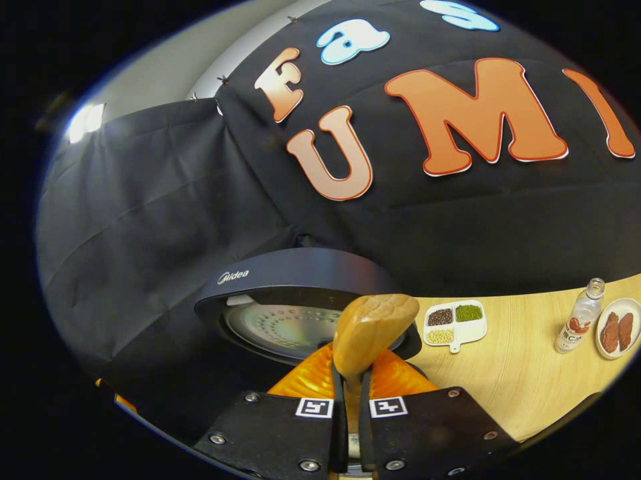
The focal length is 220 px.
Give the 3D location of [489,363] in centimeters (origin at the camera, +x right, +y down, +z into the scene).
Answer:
(33.4, 29.2, 26.1)

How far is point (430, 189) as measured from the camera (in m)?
0.465

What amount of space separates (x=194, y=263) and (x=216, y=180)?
0.453 m

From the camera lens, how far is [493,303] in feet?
1.350

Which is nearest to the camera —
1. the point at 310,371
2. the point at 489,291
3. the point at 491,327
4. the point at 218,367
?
the point at 310,371

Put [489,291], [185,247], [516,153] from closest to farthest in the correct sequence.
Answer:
[516,153] < [489,291] < [185,247]

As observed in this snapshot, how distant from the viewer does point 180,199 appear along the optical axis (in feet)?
2.870

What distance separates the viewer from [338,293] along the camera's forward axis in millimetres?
121

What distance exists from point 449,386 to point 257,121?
105.5 cm

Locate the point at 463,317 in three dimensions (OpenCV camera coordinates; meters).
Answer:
(0.350, 0.223, 0.413)

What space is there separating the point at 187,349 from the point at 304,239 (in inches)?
30.42

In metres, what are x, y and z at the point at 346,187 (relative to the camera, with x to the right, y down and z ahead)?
(0.075, -0.183, 0.625)

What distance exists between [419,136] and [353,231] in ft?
1.332

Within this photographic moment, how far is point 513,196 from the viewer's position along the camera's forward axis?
0.327 m

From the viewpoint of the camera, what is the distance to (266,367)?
2.811 feet

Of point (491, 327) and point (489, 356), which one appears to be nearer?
point (489, 356)

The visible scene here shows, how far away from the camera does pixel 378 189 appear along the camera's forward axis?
56.1 cm

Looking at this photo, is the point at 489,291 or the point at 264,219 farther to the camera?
the point at 264,219

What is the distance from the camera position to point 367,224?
654mm

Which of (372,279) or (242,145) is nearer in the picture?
(372,279)

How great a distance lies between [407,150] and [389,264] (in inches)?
16.40

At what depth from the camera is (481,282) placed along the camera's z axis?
1.581 feet

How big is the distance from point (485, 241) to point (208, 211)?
1.113 metres
